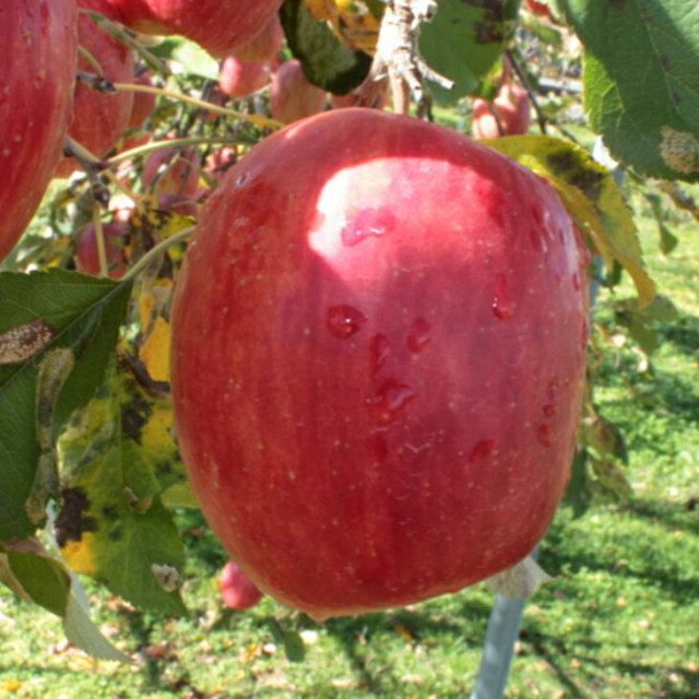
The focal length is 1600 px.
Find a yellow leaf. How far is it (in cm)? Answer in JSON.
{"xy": [585, 199], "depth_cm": 30.8}
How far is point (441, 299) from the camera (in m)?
0.265
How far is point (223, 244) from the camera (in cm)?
27.7
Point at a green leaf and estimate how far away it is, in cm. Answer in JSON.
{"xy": [117, 505], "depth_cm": 32.7}
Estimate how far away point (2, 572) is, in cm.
27.2
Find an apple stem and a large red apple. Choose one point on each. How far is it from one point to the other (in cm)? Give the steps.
Apple stem: at (202, 105), depth ~ 33.7 cm
Large red apple: at (377, 362), depth ~ 26.4 cm
Difference across the image ~ 6.4 cm
Depth difference = 33.7 - 26.4 = 7.3 cm
Straight-line distance = sqrt(difference across the image**2 + depth difference**2) = sqrt(6.4**2 + 7.3**2) = 9.7 cm
